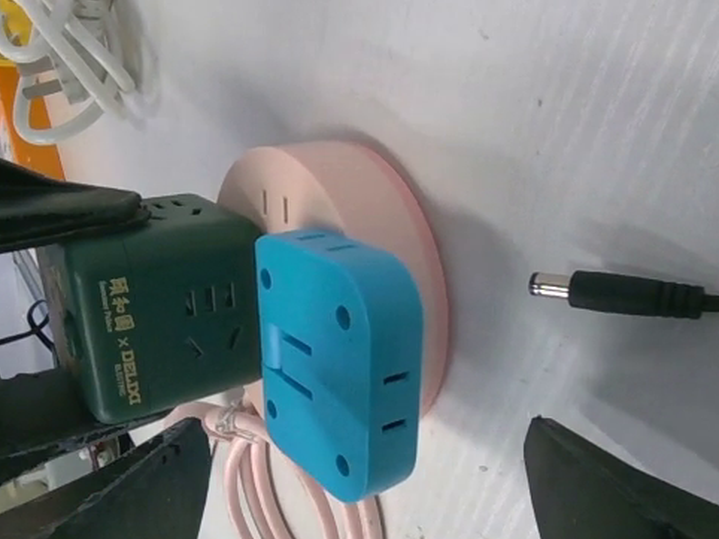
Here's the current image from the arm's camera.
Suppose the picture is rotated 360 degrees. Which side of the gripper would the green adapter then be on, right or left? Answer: left
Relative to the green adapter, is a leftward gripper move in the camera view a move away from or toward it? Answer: toward
